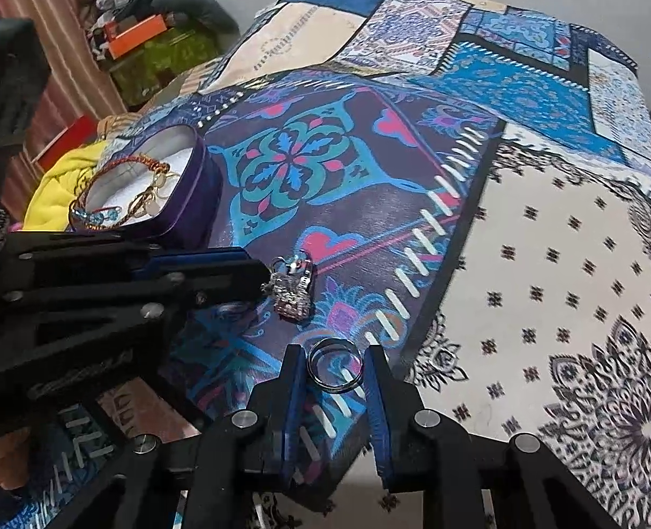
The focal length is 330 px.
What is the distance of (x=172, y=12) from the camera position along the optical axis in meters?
1.092

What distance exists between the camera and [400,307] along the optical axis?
137mm

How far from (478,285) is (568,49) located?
1.807 feet

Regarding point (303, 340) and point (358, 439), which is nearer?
point (358, 439)

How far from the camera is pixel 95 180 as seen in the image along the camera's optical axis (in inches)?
7.09

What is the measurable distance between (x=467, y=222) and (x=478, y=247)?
13 millimetres

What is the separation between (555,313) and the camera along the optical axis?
117mm

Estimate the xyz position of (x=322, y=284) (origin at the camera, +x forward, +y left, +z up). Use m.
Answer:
(0.148, 0.001, -0.009)

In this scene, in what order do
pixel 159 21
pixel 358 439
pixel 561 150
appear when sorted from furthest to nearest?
pixel 159 21 → pixel 561 150 → pixel 358 439

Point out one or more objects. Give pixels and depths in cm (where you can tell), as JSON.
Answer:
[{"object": "bedspread", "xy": [608, 296], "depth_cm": 11.0}, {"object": "silver ring", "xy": [335, 365]}]

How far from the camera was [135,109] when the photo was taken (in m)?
1.483

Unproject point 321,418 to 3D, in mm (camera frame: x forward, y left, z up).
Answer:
(110, 1, -55)

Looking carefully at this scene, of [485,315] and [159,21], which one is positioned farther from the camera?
[159,21]

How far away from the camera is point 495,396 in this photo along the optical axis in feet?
0.363

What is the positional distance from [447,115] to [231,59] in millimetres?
450

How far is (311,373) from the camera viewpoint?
12.3cm

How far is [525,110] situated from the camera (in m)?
0.300

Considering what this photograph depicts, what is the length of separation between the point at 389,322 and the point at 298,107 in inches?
6.37
